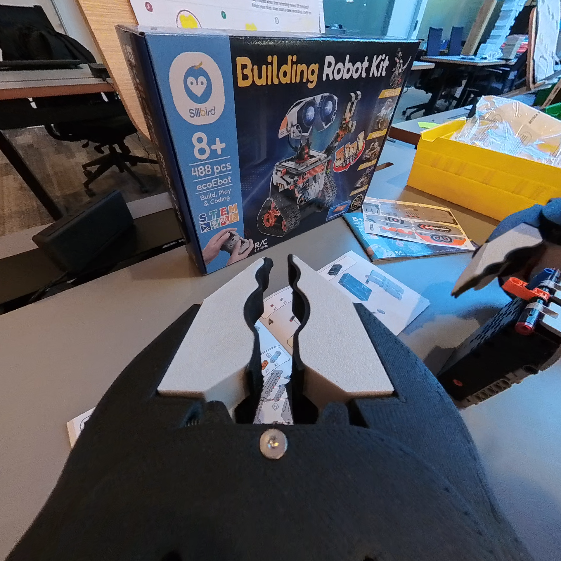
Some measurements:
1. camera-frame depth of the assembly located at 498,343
approx. 17 centimetres
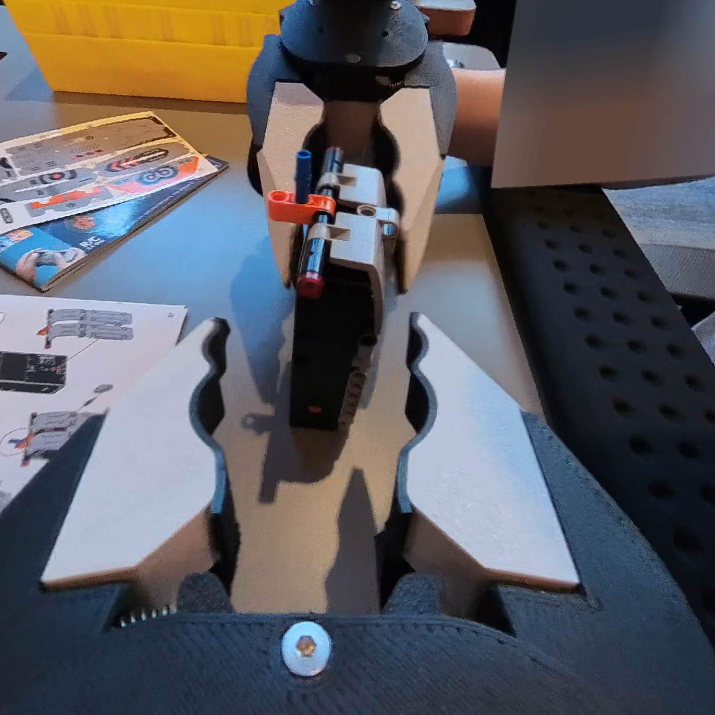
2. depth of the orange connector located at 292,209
approx. 14 centimetres
